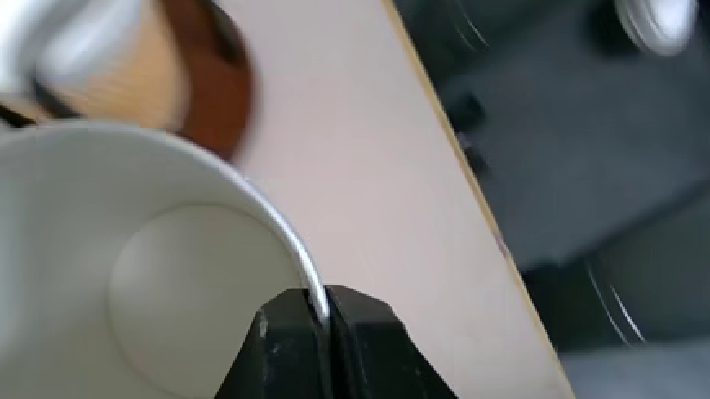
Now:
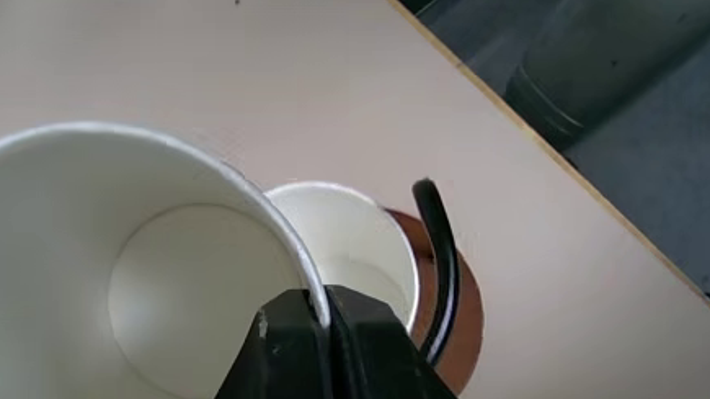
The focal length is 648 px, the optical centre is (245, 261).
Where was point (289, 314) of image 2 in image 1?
on the gripper
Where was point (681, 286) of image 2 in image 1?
[446, 152]
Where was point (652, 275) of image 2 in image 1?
[424, 134]
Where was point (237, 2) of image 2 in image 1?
out of view
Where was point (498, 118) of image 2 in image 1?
out of view
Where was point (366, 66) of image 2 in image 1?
out of view
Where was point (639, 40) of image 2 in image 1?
out of view
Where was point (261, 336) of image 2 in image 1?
on the gripper
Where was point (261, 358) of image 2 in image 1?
on the gripper
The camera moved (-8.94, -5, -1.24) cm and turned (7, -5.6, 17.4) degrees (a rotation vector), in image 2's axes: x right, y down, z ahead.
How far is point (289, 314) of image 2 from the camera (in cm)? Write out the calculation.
Same point in image 1: it moves with the camera, so can't triangulate
Estimated depth: about 8.2 cm
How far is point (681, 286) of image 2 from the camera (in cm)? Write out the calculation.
Same point in image 1: (446, 152)
Lens distortion: too large to triangulate
Estimated depth: about 26.8 cm
